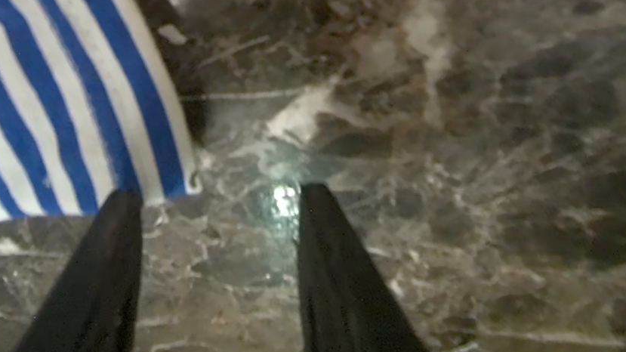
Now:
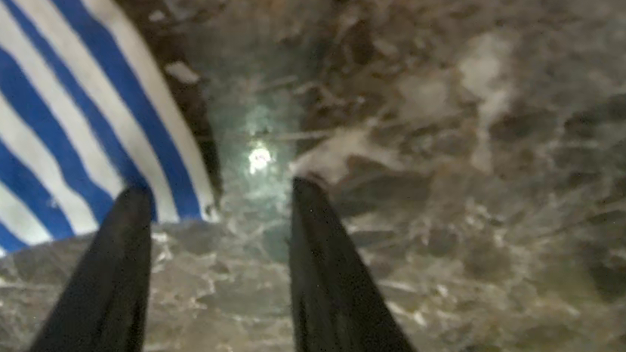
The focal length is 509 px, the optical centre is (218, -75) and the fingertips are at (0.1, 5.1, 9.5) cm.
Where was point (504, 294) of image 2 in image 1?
[471, 259]
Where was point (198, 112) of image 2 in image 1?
[187, 72]
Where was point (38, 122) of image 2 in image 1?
[41, 82]
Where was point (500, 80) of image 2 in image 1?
[439, 38]
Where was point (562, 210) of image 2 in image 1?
[511, 167]
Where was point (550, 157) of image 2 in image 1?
[492, 113]
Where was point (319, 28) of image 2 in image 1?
out of view
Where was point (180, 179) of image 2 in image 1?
[166, 146]
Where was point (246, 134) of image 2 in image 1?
[228, 93]
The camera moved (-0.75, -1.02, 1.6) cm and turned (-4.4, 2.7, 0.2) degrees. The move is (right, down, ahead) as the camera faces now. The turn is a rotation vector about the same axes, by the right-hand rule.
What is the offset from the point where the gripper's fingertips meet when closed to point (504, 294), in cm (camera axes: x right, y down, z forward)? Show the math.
In image 1: (471, 259)
Lens distortion: small
With the camera's turn undone = (471, 259) rotated by (4.4, -2.7, -0.2) degrees = (432, 199)
Parallax in y = 199 - 294 = -95 px
Pixels from centre = 199 - (-75) = 274 px
Depth = (focal length * move down - pixels from centre * move ahead) / parallax = (509 * (-1.02) - 274 * 1.6) / (-95) = (-519.18 - 438.4) / (-95) = -957.58 / (-95) = 10.1 cm
Right of the camera ≈ 5.7 cm
Down from the camera ≈ 6.8 cm
Offset = (right, down, depth) - fingertips = (5.7, 6.8, 10.1) - (0.1, 5.1, 9.5) = (5.6, 1.7, 0.6) cm
Would closing now pinch that exact spot? no
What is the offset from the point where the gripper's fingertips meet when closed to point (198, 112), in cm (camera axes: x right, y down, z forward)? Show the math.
In image 1: (187, 72)
Lens distortion: small
With the camera's turn undone = (187, 72) rotated by (4.4, -2.7, -0.2) degrees = (164, 31)
Parallax in y = 31 - 112 = -81 px
Pixels from centre = 31 - (-75) = 106 px
Depth = (focal length * move down - pixels from centre * move ahead) / parallax = (509 * (-1.02) - 106 * 1.6) / (-81) = (-519.18 - 169.6) / (-81) = -688.78 / (-81) = 8.5 cm
Right of the camera ≈ -0.3 cm
Down from the camera ≈ 2.9 cm
Offset = (right, down, depth) - fingertips = (-0.3, 2.9, 8.5) - (0.1, 5.1, 9.5) = (-0.4, -2.2, -1.0) cm
Would closing now pinch that exact spot? no
